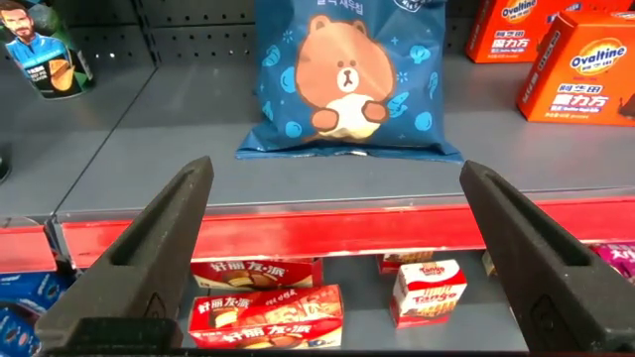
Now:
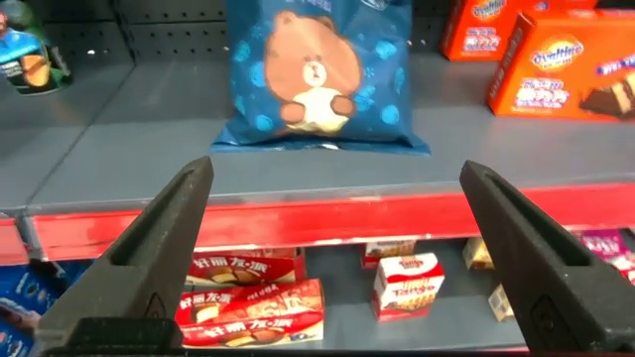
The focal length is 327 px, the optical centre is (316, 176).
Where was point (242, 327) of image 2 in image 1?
[260, 333]
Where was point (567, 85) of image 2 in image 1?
[606, 89]
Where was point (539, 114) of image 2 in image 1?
[574, 120]
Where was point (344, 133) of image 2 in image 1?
[375, 140]
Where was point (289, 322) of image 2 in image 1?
[307, 328]
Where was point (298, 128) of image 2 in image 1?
[328, 135]
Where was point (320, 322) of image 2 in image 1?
[339, 328]
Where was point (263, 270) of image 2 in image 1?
[280, 274]
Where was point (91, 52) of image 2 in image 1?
[112, 55]
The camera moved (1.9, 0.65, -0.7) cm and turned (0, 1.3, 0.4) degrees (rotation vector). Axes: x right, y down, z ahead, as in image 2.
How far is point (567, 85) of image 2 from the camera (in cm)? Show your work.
Same point in image 1: (606, 89)
Lens distortion: small
Without the rotation = (606, 89) rotated by (0, -1.3, -0.4) degrees = (592, 89)
Disparity in x = 592 − 567 = 25 px
Pixels from centre = 592 − 316 = 276 px
Depth = (focal length × move right − pixels from centre × move ahead) ÷ disparity = (327 × 1.9 − 276 × (-0.7)) ÷ 25 = (621.3 − (-193.2)) ÷ 25 = 814.5 ÷ 25 = 32.6 cm
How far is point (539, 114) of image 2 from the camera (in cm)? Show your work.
Same point in image 1: (574, 120)
Lens distortion: small
Without the rotation = (574, 120) rotated by (0, -1.3, -0.4) degrees = (562, 119)
Disparity in x = 562 − 539 = 23 px
Pixels from centre = 562 − 316 = 246 px
Depth = (focal length × move right − pixels from centre × move ahead) ÷ disparity = (327 × 1.9 − 246 × (-0.7)) ÷ 23 = (621.3 − (-172.2)) ÷ 23 = 793.5 ÷ 23 = 34.5 cm
